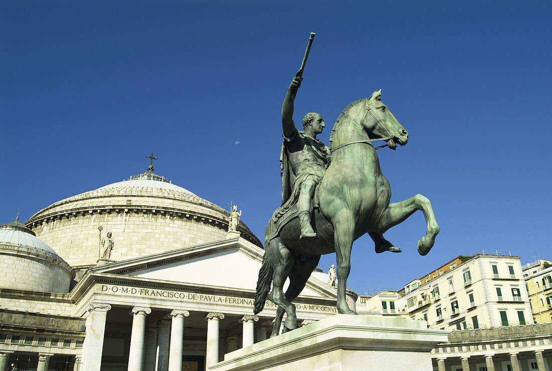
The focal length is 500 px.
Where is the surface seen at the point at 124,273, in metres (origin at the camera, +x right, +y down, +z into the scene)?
(-10.60, 6.19, 35.19)

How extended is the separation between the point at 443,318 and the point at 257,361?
62485 mm

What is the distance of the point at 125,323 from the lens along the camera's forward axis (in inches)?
1626

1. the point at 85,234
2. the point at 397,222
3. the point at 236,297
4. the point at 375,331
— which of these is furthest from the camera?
the point at 85,234

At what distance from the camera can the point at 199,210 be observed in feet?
177

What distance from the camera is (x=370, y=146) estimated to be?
27.2ft

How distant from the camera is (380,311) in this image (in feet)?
234

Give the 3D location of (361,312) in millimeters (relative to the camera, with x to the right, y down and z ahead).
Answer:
(9515, 14146, 56188)

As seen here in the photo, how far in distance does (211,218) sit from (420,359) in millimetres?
47895

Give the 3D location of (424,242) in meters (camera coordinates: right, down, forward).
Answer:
(2.20, 0.85, 7.44)

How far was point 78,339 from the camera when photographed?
34.4 m

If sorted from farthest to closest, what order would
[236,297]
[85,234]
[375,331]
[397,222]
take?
[85,234]
[236,297]
[397,222]
[375,331]

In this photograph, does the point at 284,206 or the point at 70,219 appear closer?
the point at 284,206

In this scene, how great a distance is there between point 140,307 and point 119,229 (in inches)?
695

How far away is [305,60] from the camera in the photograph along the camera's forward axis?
8.35m

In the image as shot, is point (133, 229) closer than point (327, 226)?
No

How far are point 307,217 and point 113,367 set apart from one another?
36.9 m

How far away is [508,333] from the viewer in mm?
47844

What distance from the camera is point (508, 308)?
56719 millimetres

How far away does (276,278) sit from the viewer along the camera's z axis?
8.73 m

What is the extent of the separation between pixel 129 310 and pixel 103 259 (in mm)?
4219

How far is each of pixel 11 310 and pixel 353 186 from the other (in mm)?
32653
